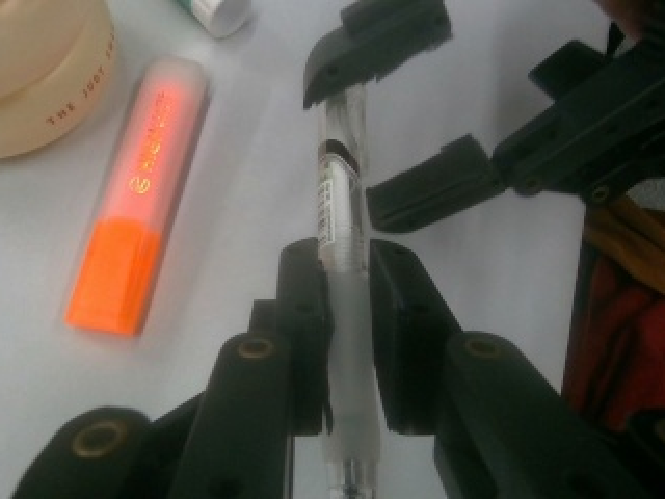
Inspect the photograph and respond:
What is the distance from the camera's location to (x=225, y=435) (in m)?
0.053

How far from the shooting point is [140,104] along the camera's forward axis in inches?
7.03

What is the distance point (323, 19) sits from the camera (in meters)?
0.228

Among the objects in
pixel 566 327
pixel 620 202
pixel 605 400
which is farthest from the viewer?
pixel 620 202

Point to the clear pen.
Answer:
(341, 196)

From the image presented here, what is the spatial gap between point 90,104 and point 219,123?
0.173 ft

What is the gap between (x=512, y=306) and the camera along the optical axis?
202 mm

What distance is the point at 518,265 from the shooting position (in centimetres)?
20.9

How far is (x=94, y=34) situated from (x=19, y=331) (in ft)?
0.379

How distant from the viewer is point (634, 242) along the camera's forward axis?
325 millimetres

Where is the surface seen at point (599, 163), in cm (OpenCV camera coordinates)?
(7.8, -2.5, 13.7)

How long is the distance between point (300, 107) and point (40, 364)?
151 mm

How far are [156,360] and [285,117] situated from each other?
0.119m

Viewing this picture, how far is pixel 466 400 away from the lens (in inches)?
2.46

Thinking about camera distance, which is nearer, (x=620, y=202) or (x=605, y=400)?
(x=605, y=400)

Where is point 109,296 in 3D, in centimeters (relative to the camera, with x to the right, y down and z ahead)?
(-7.9, 1.7, 15.4)

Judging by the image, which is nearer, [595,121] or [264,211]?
[595,121]

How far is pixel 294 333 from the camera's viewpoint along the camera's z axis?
0.073m
